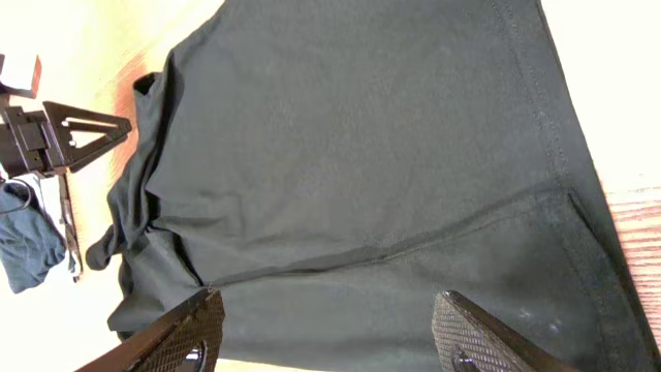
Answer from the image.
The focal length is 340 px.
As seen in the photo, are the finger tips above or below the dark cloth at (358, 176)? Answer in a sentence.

The finger tips appear below the dark cloth at (358, 176) in the photo.

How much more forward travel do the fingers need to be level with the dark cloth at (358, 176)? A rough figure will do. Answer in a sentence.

Ignoring sideways offset, the dark cloth at (358, 176) is ahead of the fingertips along the gripper's axis by 17 centimetres.

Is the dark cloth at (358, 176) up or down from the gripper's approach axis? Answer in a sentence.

In the tool frame, pointing straight at the dark cloth at (358, 176) requires the gripper to move down.

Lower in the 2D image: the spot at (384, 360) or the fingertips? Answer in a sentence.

The spot at (384, 360) is lower in the 2D image.

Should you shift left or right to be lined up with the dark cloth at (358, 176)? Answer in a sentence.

In this image, the dark cloth at (358, 176) sits on the gripper's right.

